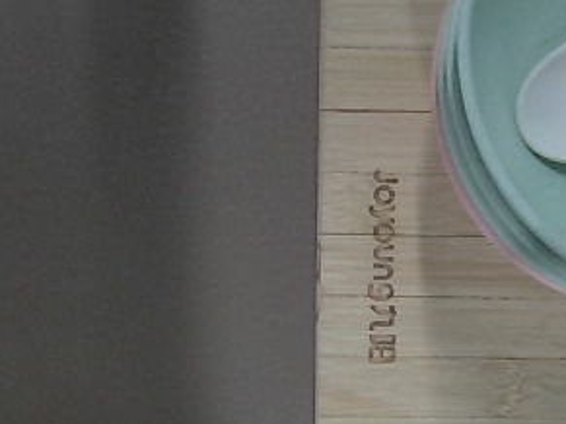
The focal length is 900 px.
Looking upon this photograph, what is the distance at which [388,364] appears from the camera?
0.324 metres

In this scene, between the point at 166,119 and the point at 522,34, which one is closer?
the point at 522,34

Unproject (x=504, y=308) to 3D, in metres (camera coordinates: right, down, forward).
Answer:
(0.081, 0.035, 0.322)

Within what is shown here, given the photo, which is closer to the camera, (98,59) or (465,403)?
(465,403)

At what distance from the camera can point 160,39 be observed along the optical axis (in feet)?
1.121

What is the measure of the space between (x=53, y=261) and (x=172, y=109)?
0.073 metres

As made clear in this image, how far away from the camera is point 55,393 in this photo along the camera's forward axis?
343 mm

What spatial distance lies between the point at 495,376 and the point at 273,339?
83 mm

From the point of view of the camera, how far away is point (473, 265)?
323mm

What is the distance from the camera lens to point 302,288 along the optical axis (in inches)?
13.29

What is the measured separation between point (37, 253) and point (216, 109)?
3.40 inches

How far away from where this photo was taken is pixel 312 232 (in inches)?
13.27

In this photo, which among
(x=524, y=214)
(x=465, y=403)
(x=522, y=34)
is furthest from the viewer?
(x=465, y=403)

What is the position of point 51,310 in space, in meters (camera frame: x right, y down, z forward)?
(-0.087, 0.037, 0.343)

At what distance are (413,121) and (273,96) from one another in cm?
5.4

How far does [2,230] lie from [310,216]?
116mm

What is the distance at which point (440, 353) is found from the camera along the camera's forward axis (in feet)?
1.059

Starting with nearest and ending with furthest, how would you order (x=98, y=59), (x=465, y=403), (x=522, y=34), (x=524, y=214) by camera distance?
(x=524, y=214), (x=522, y=34), (x=465, y=403), (x=98, y=59)

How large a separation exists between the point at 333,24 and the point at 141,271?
116 millimetres

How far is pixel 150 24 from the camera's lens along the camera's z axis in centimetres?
34.2

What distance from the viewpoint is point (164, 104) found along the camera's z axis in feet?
1.121

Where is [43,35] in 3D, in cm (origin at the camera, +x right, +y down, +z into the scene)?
(-8.9, -6.5, 34.4)
